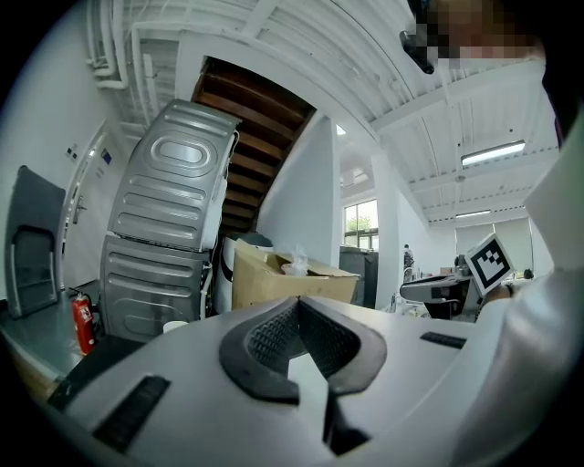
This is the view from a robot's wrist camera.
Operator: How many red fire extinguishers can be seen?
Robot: Just one
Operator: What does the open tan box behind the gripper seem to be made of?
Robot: It seems to be made of cardboard.
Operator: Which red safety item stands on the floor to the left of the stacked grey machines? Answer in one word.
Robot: Extinguisher
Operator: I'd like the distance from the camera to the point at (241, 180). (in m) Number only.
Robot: 1.67
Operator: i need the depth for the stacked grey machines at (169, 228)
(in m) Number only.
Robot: 0.48
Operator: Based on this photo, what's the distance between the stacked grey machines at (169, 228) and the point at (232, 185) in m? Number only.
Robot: 1.38
